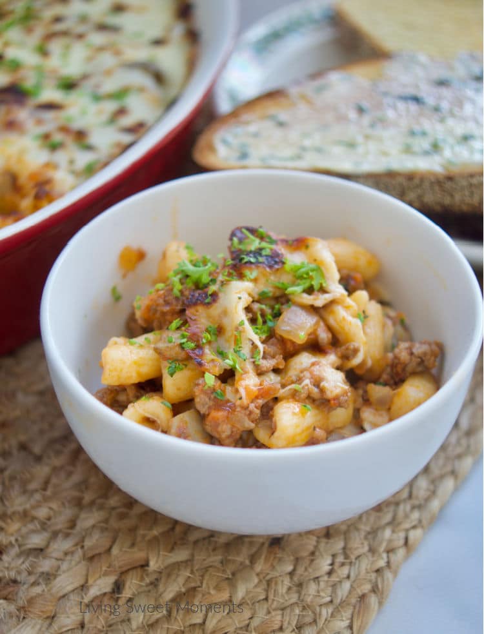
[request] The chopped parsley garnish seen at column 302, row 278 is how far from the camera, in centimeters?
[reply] 31.9 centimeters
